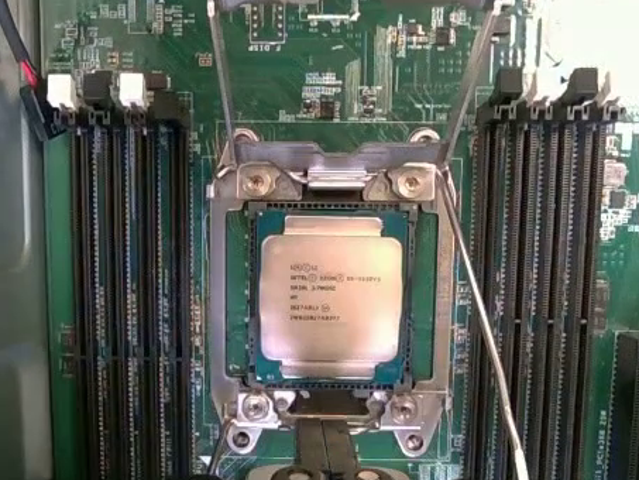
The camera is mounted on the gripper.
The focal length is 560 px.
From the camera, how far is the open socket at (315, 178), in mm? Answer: 170 mm
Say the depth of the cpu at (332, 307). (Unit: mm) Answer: 169 mm
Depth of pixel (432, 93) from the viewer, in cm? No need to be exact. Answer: 18 cm
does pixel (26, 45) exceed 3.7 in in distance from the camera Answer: Yes
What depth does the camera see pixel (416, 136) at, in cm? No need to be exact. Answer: 18 cm
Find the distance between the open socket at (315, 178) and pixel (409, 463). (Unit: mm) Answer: 97 mm
